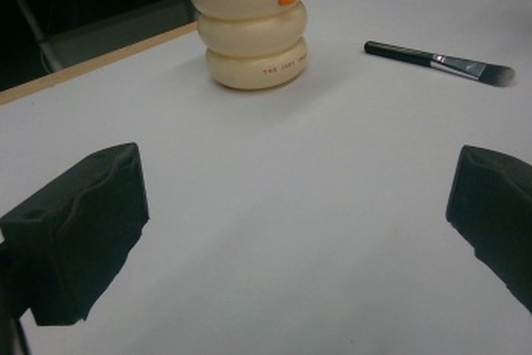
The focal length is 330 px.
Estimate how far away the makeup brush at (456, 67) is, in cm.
30.6
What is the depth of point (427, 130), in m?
0.250
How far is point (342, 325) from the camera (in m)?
0.146
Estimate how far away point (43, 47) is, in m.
1.381
